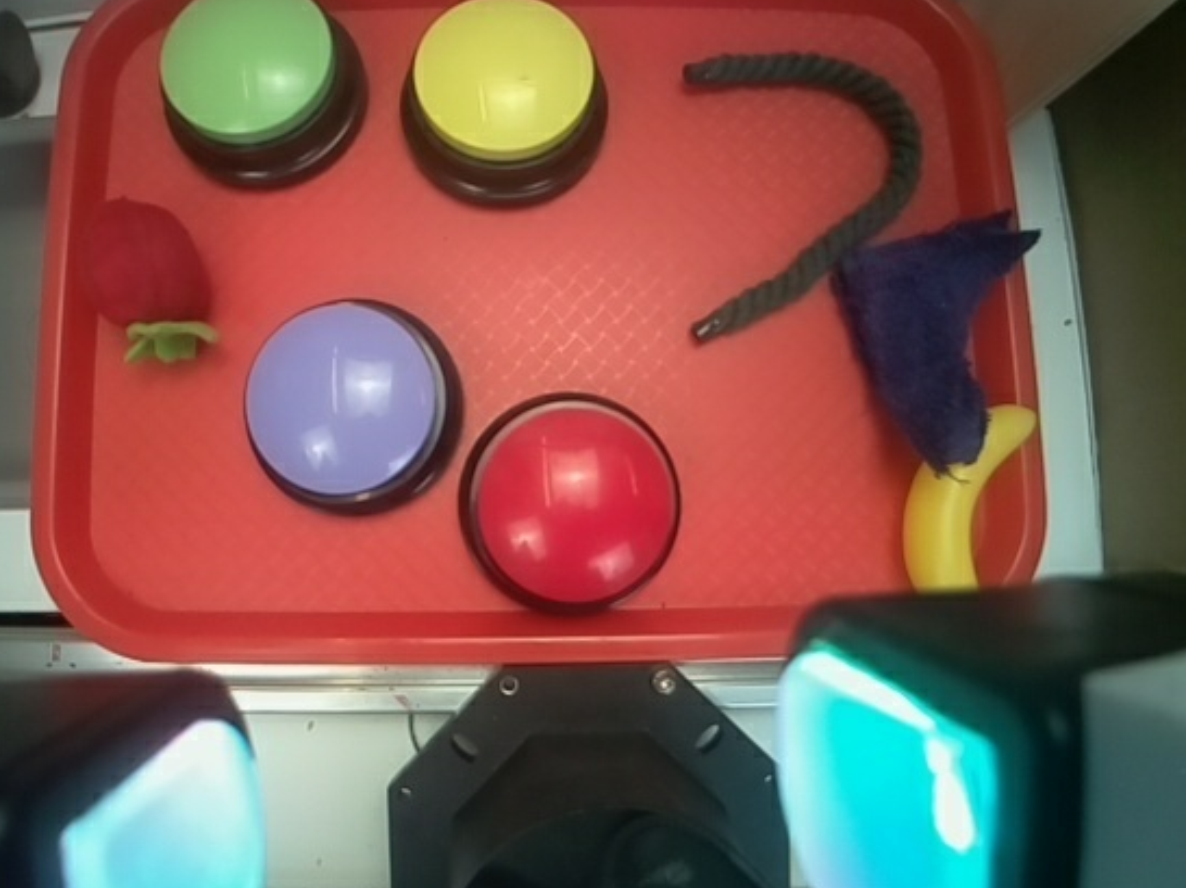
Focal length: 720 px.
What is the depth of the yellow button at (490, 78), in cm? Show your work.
Real span ≈ 7.1 cm
Edges: (413, 78), (594, 78)
Span in the image = 594 - 413 = 181 px
Depth = focal length * real span / span in the image = 720 * 7.1 / 181 = 28.2 cm
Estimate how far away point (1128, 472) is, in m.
0.292
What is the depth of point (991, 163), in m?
0.303
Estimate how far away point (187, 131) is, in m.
0.277
